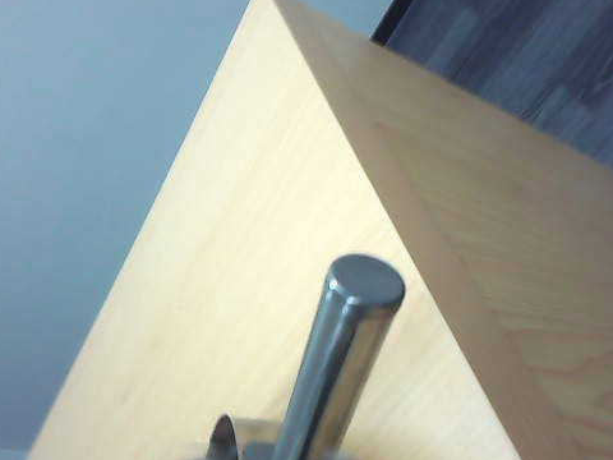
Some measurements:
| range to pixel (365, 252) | 27.3 centimeters |
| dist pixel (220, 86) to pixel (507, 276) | 34.7 centimeters |
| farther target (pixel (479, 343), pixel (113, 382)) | pixel (113, 382) |
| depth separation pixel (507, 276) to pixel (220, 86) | 25.3 centimeters |
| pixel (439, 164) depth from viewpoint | 37.3 centimeters |
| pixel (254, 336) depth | 34.7 centimeters |
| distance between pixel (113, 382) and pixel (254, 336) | 29.2 centimeters |
